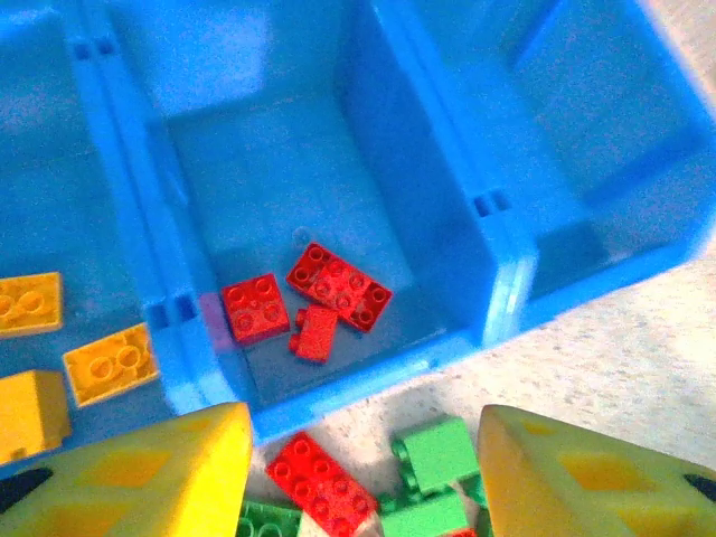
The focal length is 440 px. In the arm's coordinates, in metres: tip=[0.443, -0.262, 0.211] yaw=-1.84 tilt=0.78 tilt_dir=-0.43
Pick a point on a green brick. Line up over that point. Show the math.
Green brick: pixel (436, 452)
Where the gripper would land: (321, 412)
Offset right in the image ≈ 0.070 m
Offset up in the image ≈ -0.023 m
Image right, in the arm's axes = (cos(yaw), sin(yaw)) = (cos(-1.84), sin(-1.84)) = (-0.266, -0.964)
Image up, in the arm's axes = (-sin(yaw), cos(yaw)) = (0.964, -0.266)
Move = offset right × image right + offset up × image up = 0.070 × (-0.266, -0.964) + (-0.023) × (0.964, -0.266) = (-0.041, -0.061) m
Goal = tip + move = (0.443, -0.262) + (-0.041, -0.061) = (0.402, -0.323) m
Distance to move = √((-0.041)² + (-0.061)²) = 0.073 m
Lined up to begin with (within 0.02 m)? 0.073 ≥ 0.02, so no
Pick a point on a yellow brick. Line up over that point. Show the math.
Yellow brick: pixel (30, 299)
Where the gripper would land: (321, 412)
Offset right in the image ≈ -0.173 m
Offset up in the image ≈ 0.061 m
Image right, in the arm's axes = (cos(yaw), sin(yaw)) = (cos(-1.84), sin(-1.84)) = (-0.266, -0.964)
Image up, in the arm's axes = (-sin(yaw), cos(yaw)) = (0.964, -0.266)
Move = offset right × image right + offset up × image up = -0.173 × (-0.266, -0.964) + 0.061 × (0.964, -0.266) = (0.105, 0.151) m
Goal = tip + move = (0.443, -0.262) + (0.105, 0.151) = (0.548, -0.111) m
Distance to move = √(0.105² + 0.151²) = 0.184 m
Lined up to begin with (within 0.02 m)? 0.184 ≥ 0.02, so no
